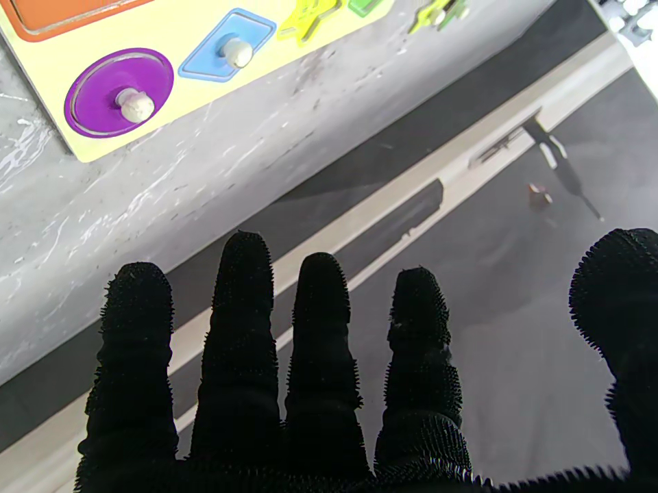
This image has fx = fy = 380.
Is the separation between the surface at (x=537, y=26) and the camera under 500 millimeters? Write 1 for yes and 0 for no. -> 0
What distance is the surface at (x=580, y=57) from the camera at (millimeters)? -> 853 millimeters
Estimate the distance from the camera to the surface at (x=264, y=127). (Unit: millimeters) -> 301 millimeters
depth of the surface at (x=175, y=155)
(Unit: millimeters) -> 240 millimeters
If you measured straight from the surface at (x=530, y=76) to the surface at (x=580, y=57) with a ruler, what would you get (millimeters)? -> 180 millimeters
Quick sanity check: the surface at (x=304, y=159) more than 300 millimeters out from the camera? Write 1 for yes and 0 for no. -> 1
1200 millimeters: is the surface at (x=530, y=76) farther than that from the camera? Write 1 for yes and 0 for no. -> 0
